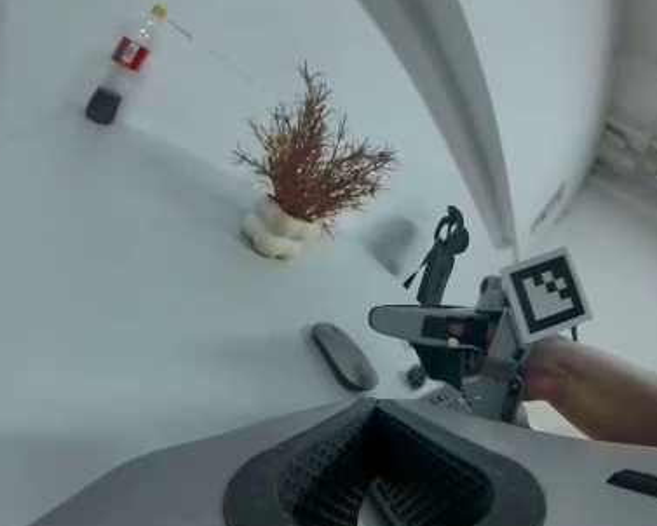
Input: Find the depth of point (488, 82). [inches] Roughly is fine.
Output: 26 in.
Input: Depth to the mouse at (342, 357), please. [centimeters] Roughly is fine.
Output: 29 cm.
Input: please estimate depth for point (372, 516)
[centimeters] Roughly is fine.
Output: 15 cm.
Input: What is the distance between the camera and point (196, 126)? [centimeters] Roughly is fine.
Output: 55 cm.
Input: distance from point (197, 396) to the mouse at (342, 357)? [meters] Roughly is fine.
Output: 0.17 m.
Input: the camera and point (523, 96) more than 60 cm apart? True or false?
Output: True.
